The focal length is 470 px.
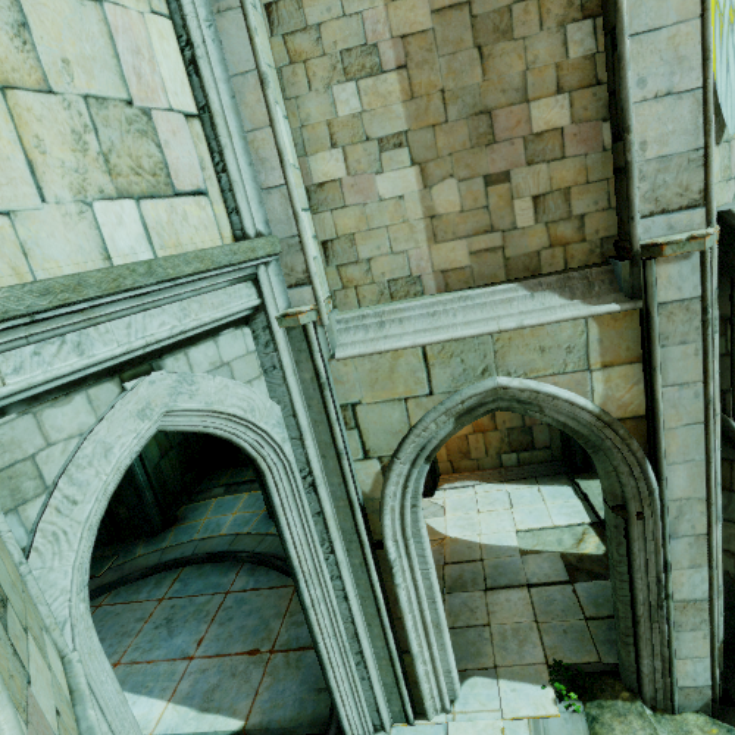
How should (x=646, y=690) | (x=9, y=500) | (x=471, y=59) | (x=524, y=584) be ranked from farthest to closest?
(x=524, y=584) > (x=646, y=690) > (x=471, y=59) > (x=9, y=500)

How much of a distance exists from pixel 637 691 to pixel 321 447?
586 centimetres

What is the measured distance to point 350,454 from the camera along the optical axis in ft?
19.4

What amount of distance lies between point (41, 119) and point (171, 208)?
111cm

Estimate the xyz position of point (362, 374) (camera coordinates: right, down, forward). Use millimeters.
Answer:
(-47, 70, 5573)

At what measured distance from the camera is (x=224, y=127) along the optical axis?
4730 millimetres

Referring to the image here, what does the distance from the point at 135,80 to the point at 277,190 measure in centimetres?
151

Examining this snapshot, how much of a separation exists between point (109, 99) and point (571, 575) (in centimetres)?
998

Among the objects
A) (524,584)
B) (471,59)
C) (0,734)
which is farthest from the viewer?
(524,584)

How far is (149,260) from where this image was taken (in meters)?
3.87

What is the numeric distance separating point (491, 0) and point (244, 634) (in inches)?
429

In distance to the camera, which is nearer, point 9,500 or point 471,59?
point 9,500

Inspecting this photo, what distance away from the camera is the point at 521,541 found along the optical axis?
10085mm

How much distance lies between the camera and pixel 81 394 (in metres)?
3.85

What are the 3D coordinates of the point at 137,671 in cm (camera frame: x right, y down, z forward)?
(-434, 575, 936)

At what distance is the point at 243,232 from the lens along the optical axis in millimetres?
5014

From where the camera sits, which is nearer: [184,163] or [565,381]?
[184,163]

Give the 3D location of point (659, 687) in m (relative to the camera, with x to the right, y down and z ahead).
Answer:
(4.00, 4.36, 6.38)

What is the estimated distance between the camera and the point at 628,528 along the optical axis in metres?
5.75

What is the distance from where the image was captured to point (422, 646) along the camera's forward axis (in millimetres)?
6690

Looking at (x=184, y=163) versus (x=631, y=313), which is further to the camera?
(x=631, y=313)

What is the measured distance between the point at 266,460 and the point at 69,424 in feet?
7.41

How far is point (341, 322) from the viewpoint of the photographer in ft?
18.7
